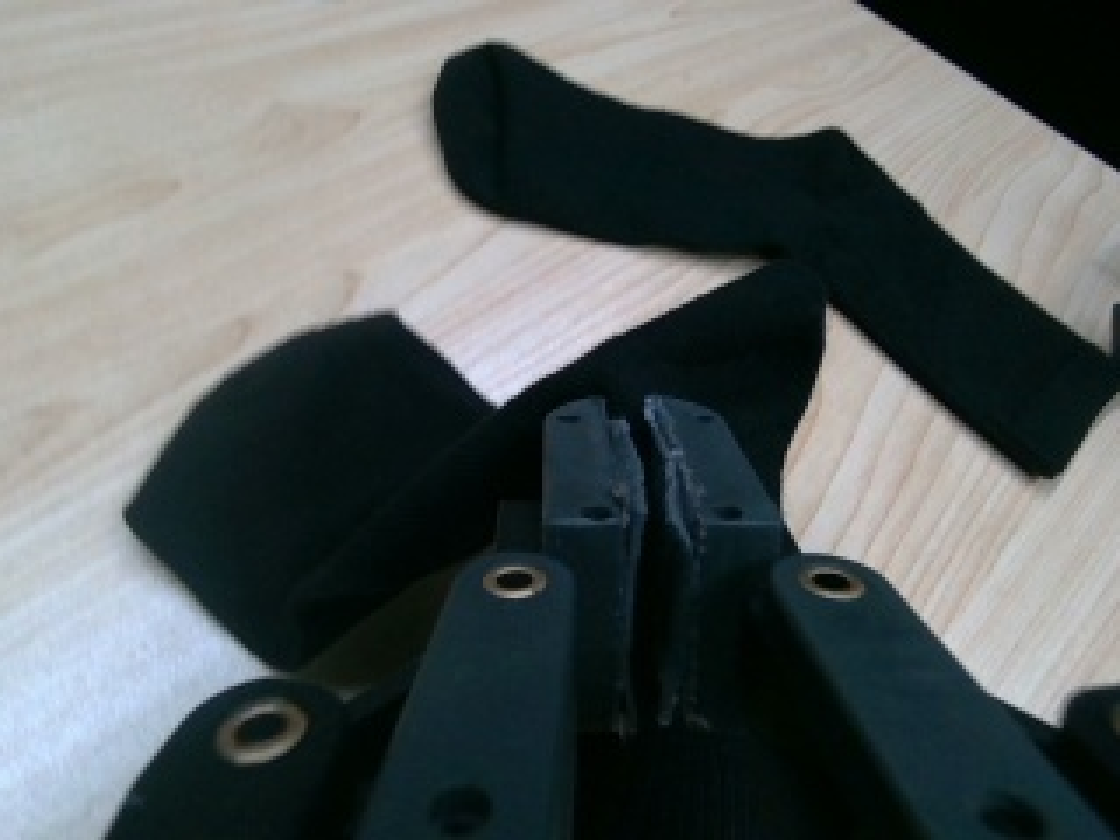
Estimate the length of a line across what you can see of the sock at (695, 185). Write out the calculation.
True size: about 25.8 cm
Endpoints: (446, 64), (1116, 390)
Size in the image = sqrt((1116 - 446)^2 + (390 - 64)^2) = 745 px
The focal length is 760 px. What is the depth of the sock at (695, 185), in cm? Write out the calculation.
Distance = focal length * true size / size in the image = 760 * 25.8 / 745 = 26.3 cm
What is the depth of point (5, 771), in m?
0.135
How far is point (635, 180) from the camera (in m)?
0.266
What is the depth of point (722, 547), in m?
0.077
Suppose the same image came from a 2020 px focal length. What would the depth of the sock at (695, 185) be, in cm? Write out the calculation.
Distance = focal length * true size / size in the image = 2020 * 25.8 / 745 = 70.0 cm
